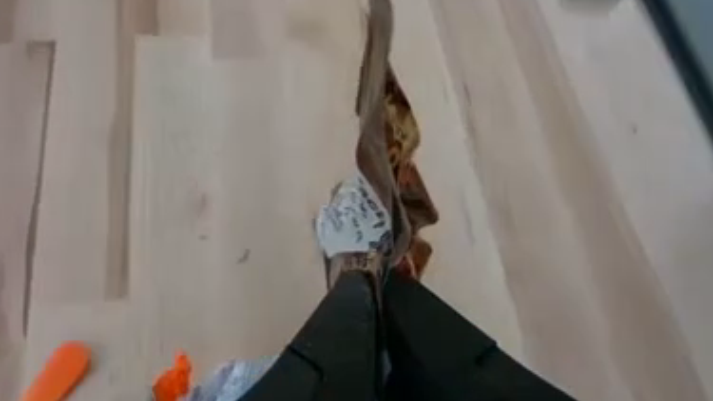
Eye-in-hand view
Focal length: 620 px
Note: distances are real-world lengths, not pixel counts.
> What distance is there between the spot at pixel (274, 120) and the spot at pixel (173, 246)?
8.7 centimetres
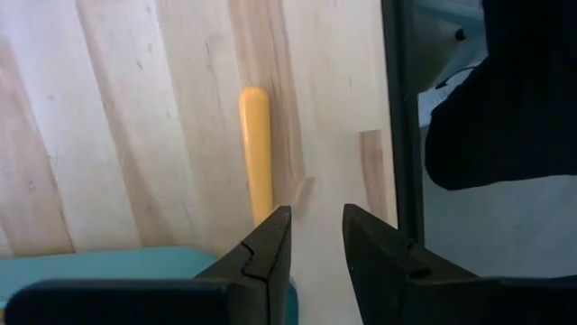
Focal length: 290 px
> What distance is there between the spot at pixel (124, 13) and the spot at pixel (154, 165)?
9.6 centimetres
